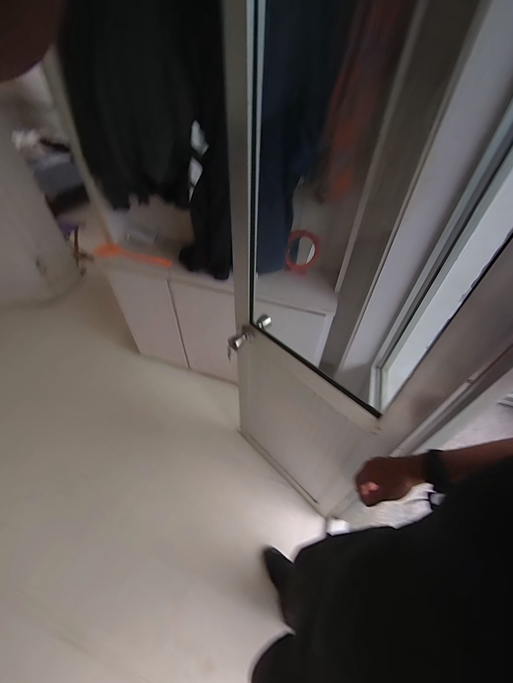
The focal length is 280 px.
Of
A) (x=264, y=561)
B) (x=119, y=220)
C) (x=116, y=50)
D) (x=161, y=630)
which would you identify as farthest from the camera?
(x=119, y=220)

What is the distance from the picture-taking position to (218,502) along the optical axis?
137.0cm

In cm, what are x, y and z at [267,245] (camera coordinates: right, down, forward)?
(4.8, -43.1, 123.0)

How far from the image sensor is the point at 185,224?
1324 mm

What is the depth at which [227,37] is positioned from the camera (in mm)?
448

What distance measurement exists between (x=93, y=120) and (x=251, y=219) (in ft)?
2.819

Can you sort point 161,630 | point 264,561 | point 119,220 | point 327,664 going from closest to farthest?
point 327,664
point 161,630
point 264,561
point 119,220

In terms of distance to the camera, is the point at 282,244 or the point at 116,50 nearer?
the point at 116,50

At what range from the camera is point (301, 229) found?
3.964ft

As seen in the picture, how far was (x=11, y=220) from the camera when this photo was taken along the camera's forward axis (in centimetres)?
191.2

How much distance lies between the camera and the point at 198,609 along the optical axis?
42.16 inches

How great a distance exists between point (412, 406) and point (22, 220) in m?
2.634

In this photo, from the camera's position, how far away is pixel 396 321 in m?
1.175

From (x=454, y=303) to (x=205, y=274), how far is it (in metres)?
0.999

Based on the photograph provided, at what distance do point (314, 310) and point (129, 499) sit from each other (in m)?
1.285

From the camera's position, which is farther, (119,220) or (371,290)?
(119,220)

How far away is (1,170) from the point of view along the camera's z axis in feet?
5.888

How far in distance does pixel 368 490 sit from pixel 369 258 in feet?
2.843

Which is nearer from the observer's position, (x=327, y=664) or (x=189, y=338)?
(x=327, y=664)

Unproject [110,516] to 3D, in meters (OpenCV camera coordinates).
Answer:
(-0.688, 0.826, 1.299)

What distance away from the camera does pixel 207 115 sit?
88.4cm

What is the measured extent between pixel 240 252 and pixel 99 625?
4.524ft

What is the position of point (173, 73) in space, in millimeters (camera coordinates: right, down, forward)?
(-251, -816, 836)
